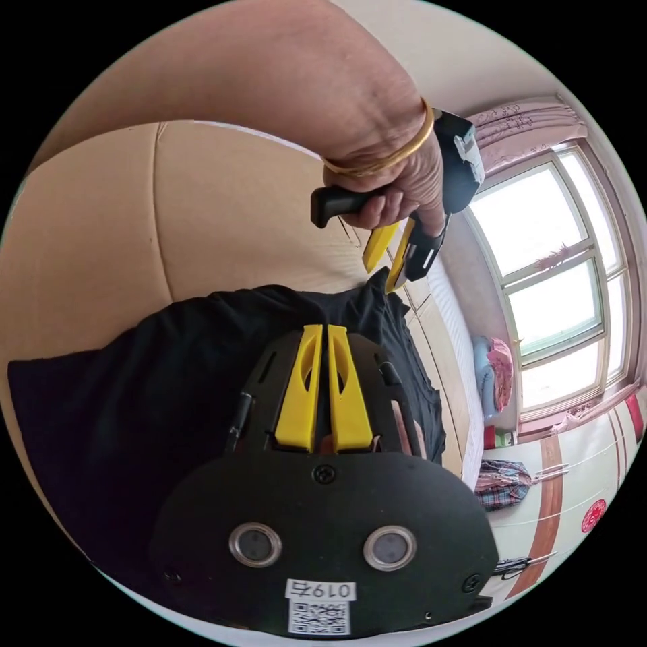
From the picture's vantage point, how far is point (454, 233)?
1.510m

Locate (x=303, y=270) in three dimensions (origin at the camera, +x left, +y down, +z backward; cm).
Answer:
(2.9, -8.2, -25.8)

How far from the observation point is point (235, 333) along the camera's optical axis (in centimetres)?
15.5

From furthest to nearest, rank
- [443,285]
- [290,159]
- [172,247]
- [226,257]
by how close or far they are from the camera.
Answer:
[443,285] > [290,159] > [226,257] > [172,247]

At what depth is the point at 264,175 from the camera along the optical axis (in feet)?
0.852

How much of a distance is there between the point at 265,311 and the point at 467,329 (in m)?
1.995

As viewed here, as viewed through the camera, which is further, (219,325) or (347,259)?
(347,259)

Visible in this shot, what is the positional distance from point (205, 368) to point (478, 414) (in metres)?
1.717

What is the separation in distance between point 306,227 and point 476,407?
5.106 feet

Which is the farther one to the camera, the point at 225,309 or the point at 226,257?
the point at 226,257

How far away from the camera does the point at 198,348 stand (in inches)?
5.07

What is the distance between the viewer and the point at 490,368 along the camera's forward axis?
3.896 feet

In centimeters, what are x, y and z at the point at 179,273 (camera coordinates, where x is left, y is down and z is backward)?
(13.5, -5.1, -14.2)

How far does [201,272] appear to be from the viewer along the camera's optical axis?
15.7 centimetres

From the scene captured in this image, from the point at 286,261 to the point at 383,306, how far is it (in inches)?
7.90

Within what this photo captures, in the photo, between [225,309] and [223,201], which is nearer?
[225,309]

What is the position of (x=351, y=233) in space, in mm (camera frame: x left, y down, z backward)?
(-63, -219, -402)

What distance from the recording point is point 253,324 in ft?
0.556

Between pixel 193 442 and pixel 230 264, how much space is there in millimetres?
172

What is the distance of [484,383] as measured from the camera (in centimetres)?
122.6

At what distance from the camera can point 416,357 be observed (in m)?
0.432

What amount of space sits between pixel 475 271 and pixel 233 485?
2.245 meters

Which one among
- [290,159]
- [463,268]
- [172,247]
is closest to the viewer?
[172,247]
